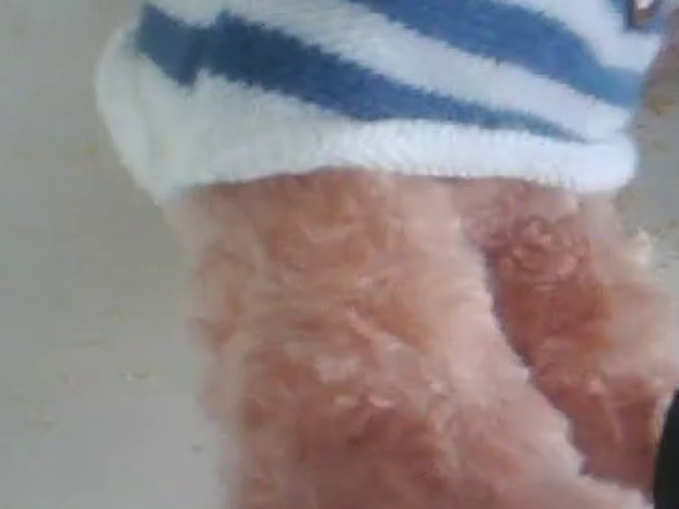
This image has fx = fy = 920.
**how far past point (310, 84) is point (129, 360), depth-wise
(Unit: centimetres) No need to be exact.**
9

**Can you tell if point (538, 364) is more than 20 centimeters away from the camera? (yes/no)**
no

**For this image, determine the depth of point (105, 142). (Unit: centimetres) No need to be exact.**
22

